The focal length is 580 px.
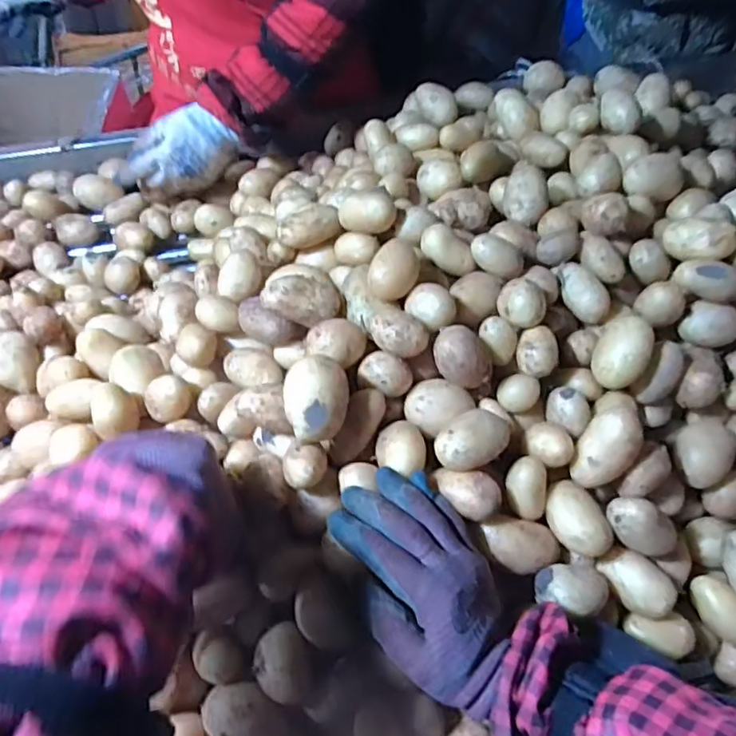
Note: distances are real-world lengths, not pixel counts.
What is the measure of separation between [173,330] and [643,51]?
0.892m

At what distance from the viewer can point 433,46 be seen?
2.531 meters

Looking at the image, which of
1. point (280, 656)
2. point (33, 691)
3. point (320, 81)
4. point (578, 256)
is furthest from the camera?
point (320, 81)

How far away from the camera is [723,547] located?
1.470 feet

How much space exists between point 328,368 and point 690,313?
1.055 ft

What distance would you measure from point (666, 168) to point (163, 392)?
1.663 feet

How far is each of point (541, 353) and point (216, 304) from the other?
11.29 inches

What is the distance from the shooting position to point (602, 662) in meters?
0.382

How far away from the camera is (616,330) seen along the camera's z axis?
0.464 meters

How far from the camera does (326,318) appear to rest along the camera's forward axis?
0.479 metres

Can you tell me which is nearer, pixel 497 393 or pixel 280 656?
pixel 280 656

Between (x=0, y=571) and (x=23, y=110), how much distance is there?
102.4cm

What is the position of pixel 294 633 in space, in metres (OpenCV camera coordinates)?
(-0.051, 0.184, 0.399)

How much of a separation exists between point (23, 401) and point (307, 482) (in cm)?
33.2

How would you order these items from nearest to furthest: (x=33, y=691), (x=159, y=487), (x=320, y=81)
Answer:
(x=33, y=691) → (x=159, y=487) → (x=320, y=81)

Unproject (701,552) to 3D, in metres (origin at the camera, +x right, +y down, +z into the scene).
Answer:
(0.269, 0.149, 0.466)

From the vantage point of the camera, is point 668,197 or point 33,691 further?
point 668,197

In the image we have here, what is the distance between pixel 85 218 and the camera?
0.747 m

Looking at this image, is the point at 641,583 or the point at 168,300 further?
the point at 168,300

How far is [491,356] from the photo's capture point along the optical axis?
474 millimetres

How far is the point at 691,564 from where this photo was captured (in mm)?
462

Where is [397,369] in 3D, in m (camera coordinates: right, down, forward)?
(0.024, 0.001, 0.464)

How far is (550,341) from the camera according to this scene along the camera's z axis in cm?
46.6
